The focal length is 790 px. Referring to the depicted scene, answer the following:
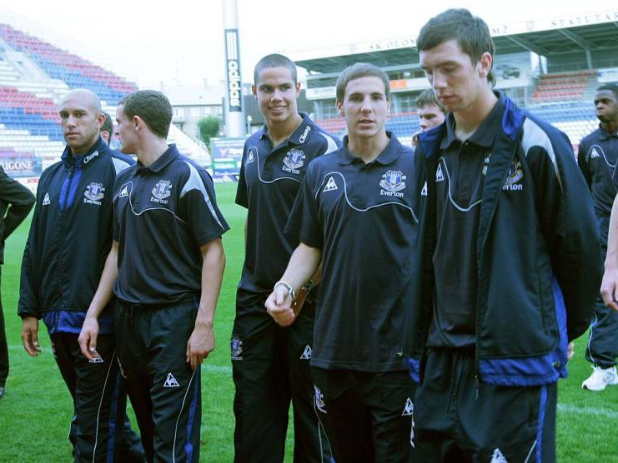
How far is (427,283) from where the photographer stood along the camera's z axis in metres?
2.73

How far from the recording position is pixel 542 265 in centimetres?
248

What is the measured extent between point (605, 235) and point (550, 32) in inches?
1845

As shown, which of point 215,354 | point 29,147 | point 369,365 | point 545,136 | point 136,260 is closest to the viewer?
point 545,136

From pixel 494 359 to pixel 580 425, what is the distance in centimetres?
325

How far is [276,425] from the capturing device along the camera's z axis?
4247mm

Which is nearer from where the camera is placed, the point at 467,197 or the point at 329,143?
the point at 467,197

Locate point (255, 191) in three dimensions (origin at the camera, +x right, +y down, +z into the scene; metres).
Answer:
(-0.28, -0.22, 4.23)

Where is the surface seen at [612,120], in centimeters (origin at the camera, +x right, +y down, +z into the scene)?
(255, -94, 667)

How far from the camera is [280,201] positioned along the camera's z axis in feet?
13.6

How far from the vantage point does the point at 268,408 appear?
4.20m

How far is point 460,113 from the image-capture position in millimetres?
2591

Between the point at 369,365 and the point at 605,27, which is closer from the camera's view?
the point at 369,365

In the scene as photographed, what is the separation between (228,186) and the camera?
43.3 meters

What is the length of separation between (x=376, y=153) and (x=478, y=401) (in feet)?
4.73

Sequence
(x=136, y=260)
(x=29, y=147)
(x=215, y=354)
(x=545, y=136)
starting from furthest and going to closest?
(x=29, y=147), (x=215, y=354), (x=136, y=260), (x=545, y=136)

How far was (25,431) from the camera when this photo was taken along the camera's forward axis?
228 inches

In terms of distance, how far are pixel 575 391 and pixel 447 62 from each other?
173 inches

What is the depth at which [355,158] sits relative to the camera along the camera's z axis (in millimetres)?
3621

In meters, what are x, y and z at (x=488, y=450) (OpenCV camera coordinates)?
(0.55, 0.68, 2.44)

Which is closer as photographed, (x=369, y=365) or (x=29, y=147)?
(x=369, y=365)

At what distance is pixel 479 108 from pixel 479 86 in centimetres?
7

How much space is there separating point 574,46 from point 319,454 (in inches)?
2090
